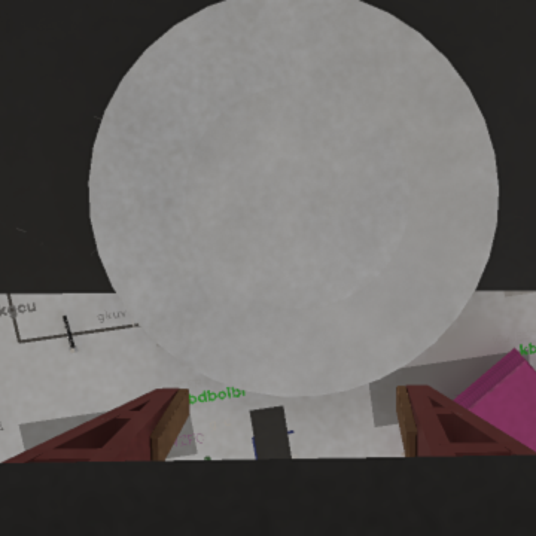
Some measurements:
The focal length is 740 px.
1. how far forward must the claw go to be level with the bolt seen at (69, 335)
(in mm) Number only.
306
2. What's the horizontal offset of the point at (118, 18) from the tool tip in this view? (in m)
left by 0.118
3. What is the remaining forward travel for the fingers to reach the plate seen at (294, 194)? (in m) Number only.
0.310
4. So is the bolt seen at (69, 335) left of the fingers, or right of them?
left
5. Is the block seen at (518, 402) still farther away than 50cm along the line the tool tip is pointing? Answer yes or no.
no
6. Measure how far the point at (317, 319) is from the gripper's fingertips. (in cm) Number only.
31.5
